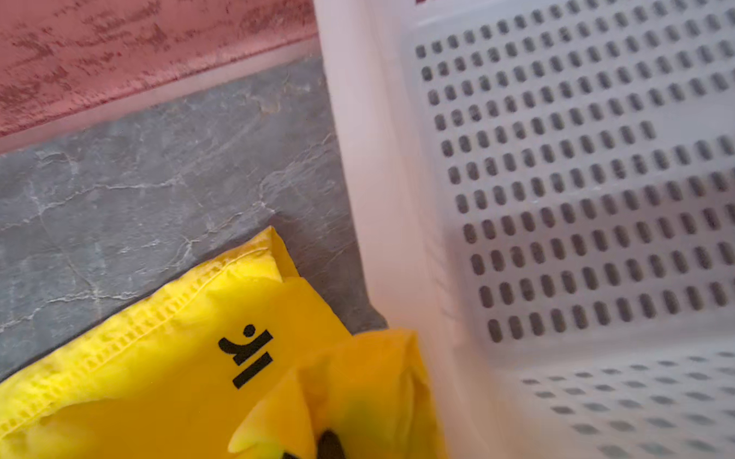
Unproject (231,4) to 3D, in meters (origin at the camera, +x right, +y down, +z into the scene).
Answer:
(-0.090, -0.137, 0.235)

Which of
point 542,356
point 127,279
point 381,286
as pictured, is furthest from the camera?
point 127,279

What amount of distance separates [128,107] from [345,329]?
8.71 inches

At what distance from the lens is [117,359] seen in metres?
0.192

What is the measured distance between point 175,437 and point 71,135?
0.221 m

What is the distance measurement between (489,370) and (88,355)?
22.4 centimetres

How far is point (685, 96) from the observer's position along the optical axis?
0.754ft

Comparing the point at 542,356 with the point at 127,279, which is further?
the point at 127,279

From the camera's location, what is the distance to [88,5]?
0.674ft

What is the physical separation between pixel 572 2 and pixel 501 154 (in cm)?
10.3

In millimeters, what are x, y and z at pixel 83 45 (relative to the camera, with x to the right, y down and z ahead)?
(-193, -117, 227)

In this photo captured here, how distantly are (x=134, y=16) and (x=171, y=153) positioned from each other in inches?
3.22

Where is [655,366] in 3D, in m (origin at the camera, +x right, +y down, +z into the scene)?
(0.128, 0.059, 0.189)

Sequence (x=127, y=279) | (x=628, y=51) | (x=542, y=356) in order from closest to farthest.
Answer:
(x=542, y=356) < (x=127, y=279) < (x=628, y=51)

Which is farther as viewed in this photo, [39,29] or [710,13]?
[710,13]

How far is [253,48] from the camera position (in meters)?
0.260

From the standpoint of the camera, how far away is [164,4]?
0.220m

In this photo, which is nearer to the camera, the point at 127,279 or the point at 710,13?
the point at 127,279

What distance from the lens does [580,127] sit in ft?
0.746

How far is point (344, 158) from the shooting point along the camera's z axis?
4.71 inches

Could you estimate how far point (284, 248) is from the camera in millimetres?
213

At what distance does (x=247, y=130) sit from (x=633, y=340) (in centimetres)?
23.7

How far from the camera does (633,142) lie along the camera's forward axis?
0.734ft
